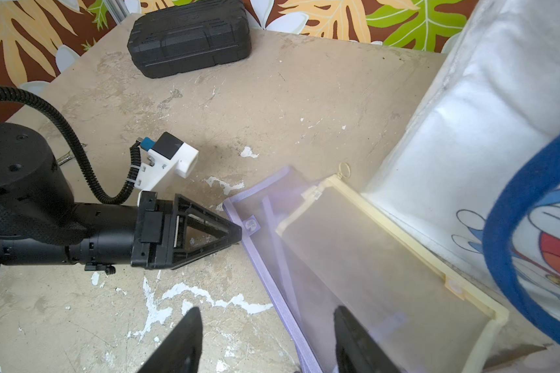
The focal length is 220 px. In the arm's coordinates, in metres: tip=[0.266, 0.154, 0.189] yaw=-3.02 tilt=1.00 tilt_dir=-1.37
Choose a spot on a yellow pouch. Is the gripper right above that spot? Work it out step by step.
Yellow pouch: pixel (378, 264)
Where the gripper would land: (286, 328)
Gap right in the image ≈ 0.111 m
Gap up in the image ≈ 0.063 m
Image right, in the arm's axes = (cos(yaw), sin(yaw)) = (cos(-3.02), sin(-3.02)) = (-0.993, -0.121)
Image up, in the arm's axes = (-sin(yaw), cos(yaw)) = (0.121, -0.993)
Move = gap right × image right + gap up × image up = 0.111 × (-0.993, -0.121) + 0.063 × (0.121, -0.993) = (-0.103, -0.076) m
Goal = tip + move = (0.266, 0.154) + (-0.103, -0.076) = (0.163, 0.078) m
Distance to move = √((-0.103)² + (-0.076)²) = 0.128 m
Lined up (within 0.02 m)? 0.128 ≥ 0.02, so no
